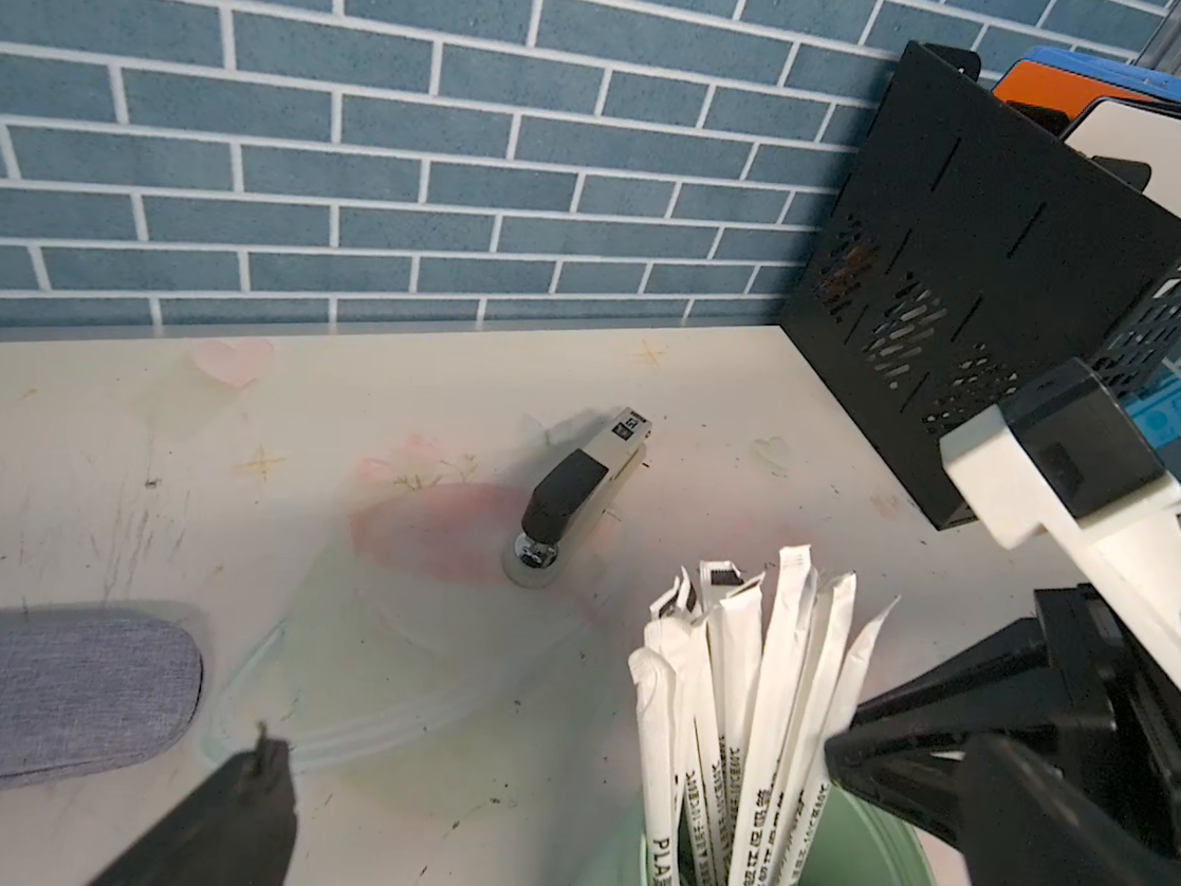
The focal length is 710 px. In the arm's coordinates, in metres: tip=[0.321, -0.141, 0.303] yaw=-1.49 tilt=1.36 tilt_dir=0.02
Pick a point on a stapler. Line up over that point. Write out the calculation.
Stapler: pixel (579, 481)
Spot straight below the gripper: below the image
Offset right in the image ≈ 0.041 m
Offset up in the image ≈ 0.249 m
Image right, in the arm's axes = (cos(yaw), sin(yaw)) = (cos(-1.49), sin(-1.49)) = (0.081, -0.997)
Image up, in the arm's axes = (-sin(yaw), cos(yaw)) = (0.997, 0.081)
Move = offset right * image right + offset up * image up = 0.041 * (0.081, -0.997) + 0.249 * (0.997, 0.081) = (0.252, -0.021) m
Goal = tip + move = (0.321, -0.141) + (0.252, -0.021) = (0.573, -0.162) m
Length of the move = sqrt(0.252^2 + (-0.021)^2) = 0.253 m
Lined up to begin with (within 0.02 m)? 0.253 >= 0.02, so no
